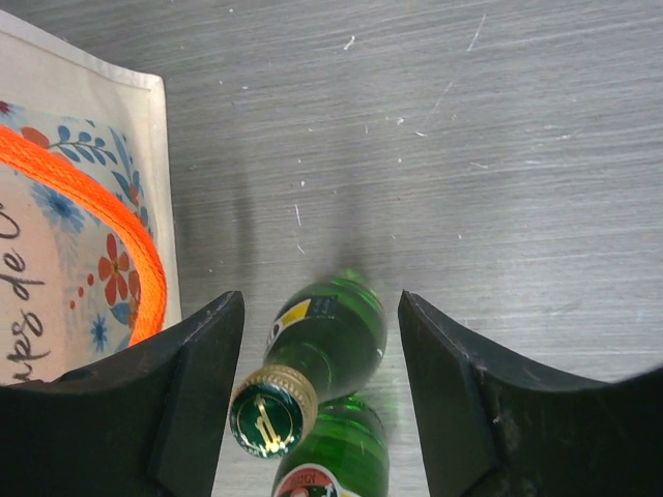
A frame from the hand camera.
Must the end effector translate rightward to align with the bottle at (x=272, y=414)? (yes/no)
no
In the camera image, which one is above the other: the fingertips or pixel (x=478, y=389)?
the fingertips
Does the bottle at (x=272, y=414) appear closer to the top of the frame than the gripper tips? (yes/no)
no
